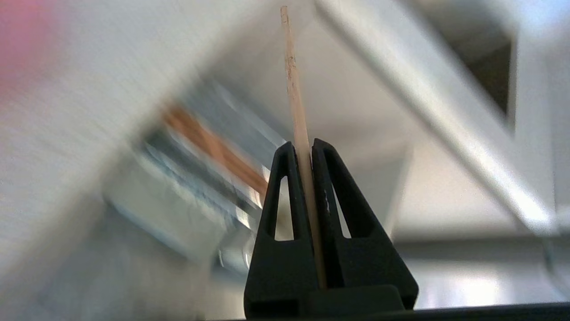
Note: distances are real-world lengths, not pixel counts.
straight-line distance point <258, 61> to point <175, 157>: 259 mm.
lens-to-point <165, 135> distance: 521 mm.
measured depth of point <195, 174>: 542 mm.
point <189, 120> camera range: 525 mm.
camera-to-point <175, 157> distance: 529 mm.
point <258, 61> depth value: 601 mm.
